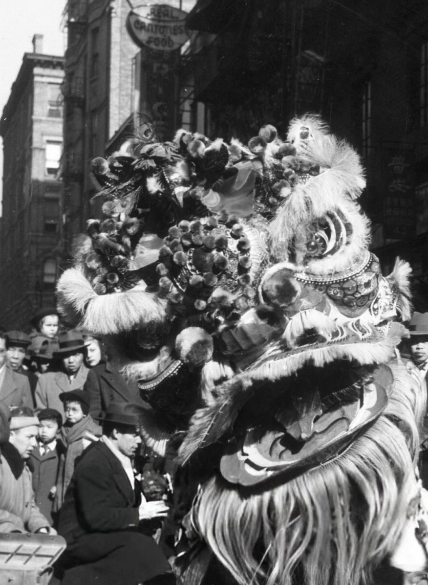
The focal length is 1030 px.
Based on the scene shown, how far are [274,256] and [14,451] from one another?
3.94 meters

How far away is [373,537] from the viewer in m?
3.02

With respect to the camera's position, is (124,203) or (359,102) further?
(359,102)

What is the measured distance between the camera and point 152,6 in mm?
27709

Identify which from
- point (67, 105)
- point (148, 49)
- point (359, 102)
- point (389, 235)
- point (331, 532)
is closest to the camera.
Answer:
point (331, 532)

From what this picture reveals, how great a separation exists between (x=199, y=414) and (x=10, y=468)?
12.4 feet

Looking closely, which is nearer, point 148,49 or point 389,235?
point 389,235

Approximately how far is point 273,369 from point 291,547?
1.72ft

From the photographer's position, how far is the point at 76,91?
1431 inches

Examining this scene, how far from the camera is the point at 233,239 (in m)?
3.08

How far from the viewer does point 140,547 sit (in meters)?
6.94

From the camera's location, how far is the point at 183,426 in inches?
134

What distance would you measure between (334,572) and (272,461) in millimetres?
375

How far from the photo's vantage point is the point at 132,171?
10.8ft

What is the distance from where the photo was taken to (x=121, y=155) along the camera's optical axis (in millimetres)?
3304

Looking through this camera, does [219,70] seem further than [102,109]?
No

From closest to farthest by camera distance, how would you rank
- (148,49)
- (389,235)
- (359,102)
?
(389,235)
(359,102)
(148,49)

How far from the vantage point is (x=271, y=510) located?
9.80 ft

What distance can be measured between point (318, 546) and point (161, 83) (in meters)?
25.9

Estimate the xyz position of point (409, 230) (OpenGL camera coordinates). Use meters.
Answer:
(2.79, 0.89, -14.74)

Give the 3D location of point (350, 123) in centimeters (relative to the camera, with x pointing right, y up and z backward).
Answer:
(234, 290, -1777)

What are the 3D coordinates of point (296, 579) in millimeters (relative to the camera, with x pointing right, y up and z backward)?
(244, -850, -3013)

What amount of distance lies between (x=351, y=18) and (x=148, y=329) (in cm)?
1522
